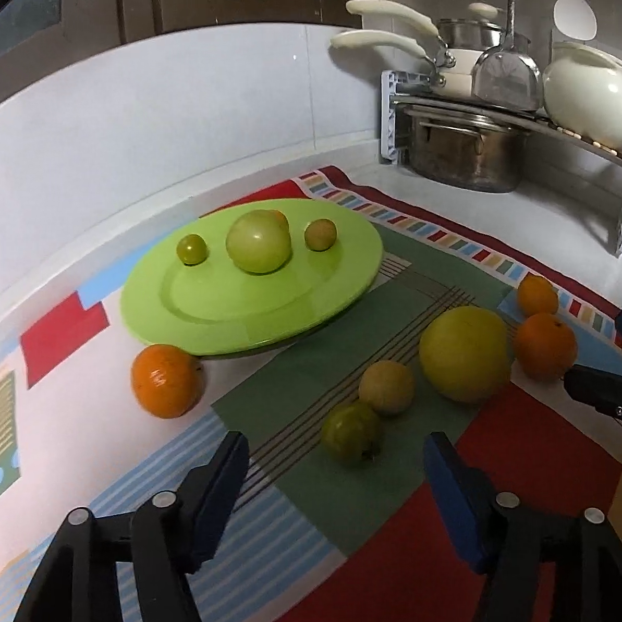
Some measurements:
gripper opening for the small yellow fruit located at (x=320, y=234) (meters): 0.03
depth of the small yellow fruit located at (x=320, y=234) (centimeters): 25
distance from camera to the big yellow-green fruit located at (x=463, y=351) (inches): 5
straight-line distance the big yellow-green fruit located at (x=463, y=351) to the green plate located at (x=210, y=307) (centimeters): 18
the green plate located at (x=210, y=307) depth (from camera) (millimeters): 223
